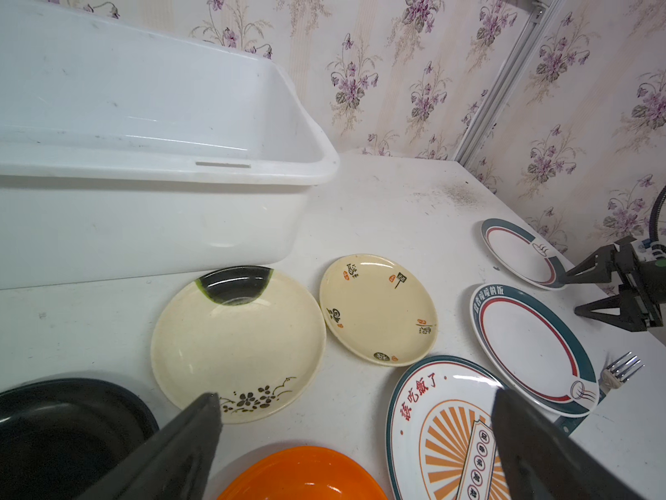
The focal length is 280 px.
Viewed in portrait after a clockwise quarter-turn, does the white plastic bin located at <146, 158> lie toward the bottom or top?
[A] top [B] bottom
[A]
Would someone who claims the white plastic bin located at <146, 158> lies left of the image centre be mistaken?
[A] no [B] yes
[A]
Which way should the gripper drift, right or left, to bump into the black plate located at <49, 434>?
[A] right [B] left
[B]
